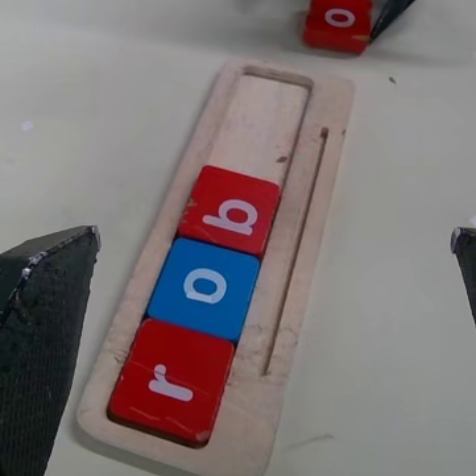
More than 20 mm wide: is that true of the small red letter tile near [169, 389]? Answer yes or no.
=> yes
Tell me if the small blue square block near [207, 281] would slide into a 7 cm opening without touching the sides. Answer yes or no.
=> yes
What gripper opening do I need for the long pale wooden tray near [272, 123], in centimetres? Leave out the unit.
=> 6.0
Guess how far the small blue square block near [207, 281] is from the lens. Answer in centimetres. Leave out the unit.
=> 17.6
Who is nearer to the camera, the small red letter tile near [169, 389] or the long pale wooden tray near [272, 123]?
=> small red letter tile
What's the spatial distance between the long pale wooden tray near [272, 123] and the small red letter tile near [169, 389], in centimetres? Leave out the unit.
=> 11.6
